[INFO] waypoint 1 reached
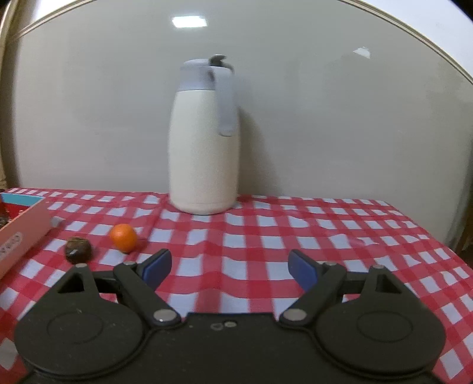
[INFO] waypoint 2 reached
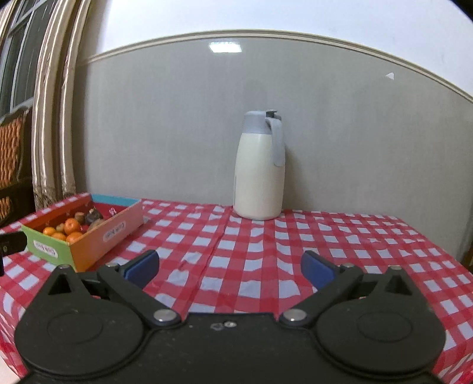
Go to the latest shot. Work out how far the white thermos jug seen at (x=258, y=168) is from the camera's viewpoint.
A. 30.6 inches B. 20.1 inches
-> B
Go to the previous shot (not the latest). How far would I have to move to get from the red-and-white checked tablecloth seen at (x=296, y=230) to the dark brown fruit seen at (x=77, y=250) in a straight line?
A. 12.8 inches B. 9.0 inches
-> A
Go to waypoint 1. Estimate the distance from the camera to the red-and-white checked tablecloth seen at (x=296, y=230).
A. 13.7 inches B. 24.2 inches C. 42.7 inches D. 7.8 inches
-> A
